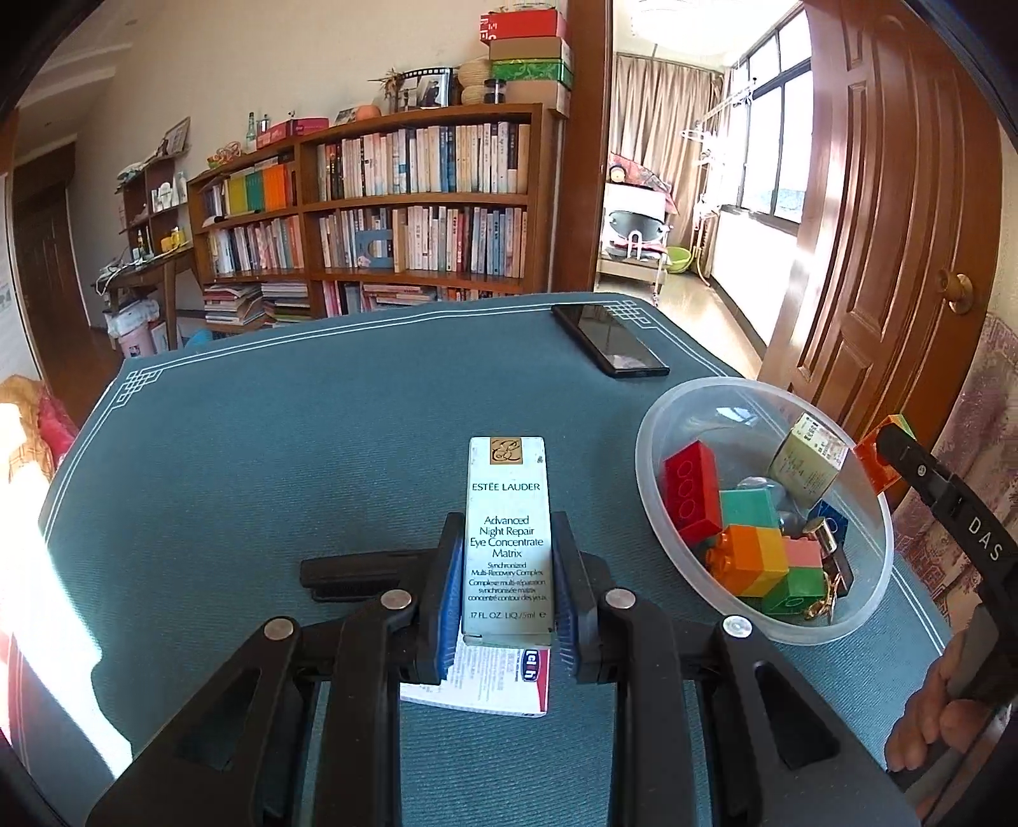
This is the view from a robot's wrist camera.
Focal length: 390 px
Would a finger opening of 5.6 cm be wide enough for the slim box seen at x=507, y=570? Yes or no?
Yes
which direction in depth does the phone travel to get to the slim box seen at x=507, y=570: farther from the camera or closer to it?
closer
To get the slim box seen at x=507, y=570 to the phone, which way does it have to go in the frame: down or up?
up
